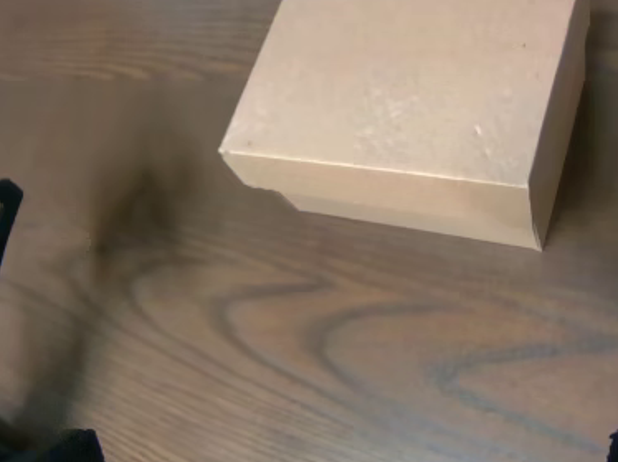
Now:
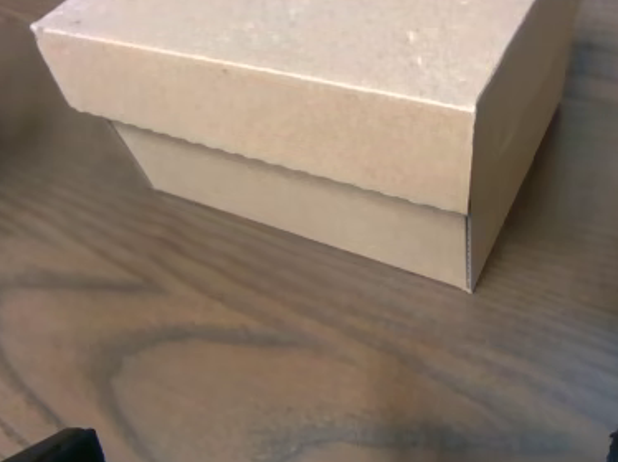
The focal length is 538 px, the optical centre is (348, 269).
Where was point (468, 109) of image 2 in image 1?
[524, 186]
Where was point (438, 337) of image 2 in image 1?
[525, 286]
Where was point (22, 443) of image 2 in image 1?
[283, 396]
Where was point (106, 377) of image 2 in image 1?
[319, 349]
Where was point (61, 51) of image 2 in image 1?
[243, 162]
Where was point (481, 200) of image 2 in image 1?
[539, 209]
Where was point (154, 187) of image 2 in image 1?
[299, 209]
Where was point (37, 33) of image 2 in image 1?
[223, 154]
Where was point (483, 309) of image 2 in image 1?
[551, 261]
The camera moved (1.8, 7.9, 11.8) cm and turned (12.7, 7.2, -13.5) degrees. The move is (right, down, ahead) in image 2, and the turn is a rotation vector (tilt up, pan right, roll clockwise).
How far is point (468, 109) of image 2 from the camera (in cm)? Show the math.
Match in image 1: (524, 186)
Lens distortion: small
With the camera's turn undone = (524, 186) rotated by (-12.7, -7.2, 13.5) degrees = (452, 340)
Disparity in y = 340 − 109 = 231 px
Pixels from centre = 340 − 269 = 71 px
Depth = (focal length × move down − pixels from centre × move ahead) ÷ disparity = (538 × 7.9 − 71 × 11.8) ÷ 231 = (4250.2 − 837.8) ÷ 231 = 3412.4 ÷ 231 = 14.8 cm
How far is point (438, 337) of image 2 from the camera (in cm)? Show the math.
Match in image 1: (525, 286)
Lens distortion: small
With the camera's turn undone = (525, 286) rotated by (-12.7, -7.2, 13.5) degrees = (436, 439)
Disparity in y = 439 − 337 = 102 px
Pixels from centre = 439 − 269 = 170 px
Depth = (focal length × move down − pixels from centre × move ahead) ÷ disparity = (538 × 7.9 − 170 × 11.8) ÷ 102 = (4250.2 − 2006) ÷ 102 = 2244.2 ÷ 102 = 22.0 cm
